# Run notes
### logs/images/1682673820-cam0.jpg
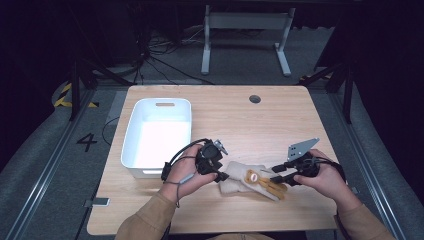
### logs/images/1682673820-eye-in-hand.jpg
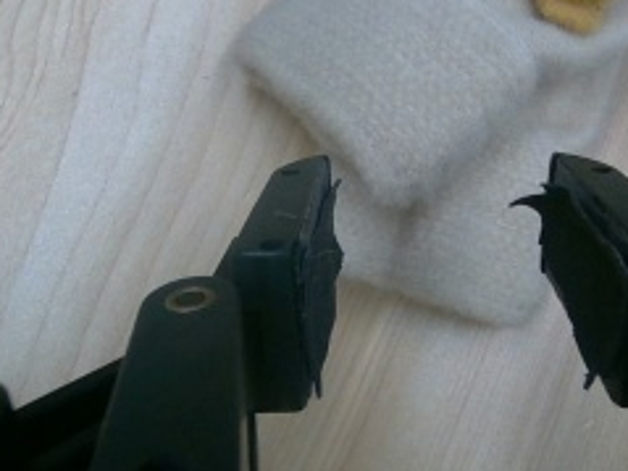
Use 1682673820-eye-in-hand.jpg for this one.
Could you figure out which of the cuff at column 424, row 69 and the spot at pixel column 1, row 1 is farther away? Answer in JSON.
{"estimate": "spot at pixel column 1, row 1"}
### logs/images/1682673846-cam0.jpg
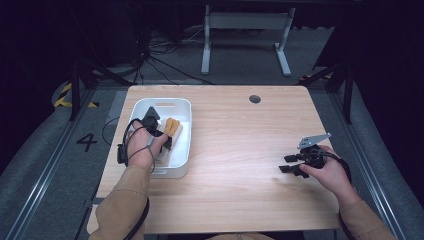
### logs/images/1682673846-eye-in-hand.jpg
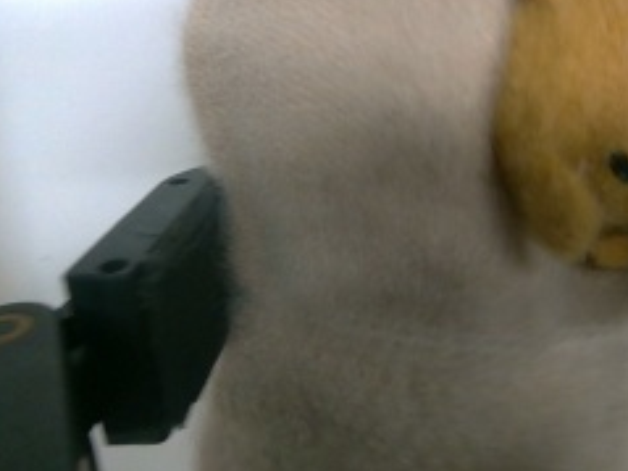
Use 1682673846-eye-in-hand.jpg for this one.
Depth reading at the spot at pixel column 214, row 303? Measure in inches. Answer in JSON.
{"estimate_in": 3.5}
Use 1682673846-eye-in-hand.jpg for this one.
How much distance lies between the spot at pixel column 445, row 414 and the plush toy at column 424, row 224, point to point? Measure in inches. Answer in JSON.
{"estimate_in": 1.1}
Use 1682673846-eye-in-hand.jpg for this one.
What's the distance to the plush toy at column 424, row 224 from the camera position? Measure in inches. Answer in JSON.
{"estimate_in": 3.2}
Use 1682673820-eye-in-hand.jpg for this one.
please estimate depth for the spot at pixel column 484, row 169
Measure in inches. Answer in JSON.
{"estimate_in": 6.1}
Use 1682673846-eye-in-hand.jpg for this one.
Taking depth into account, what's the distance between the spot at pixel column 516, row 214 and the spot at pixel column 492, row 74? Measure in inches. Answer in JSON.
{"estimate_in": 0.8}
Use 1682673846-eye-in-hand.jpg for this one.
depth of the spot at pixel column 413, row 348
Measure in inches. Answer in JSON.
{"estimate_in": 3.3}
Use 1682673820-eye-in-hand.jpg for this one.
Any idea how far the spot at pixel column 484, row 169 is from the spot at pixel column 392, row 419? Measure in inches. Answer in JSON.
{"estimate_in": 3.0}
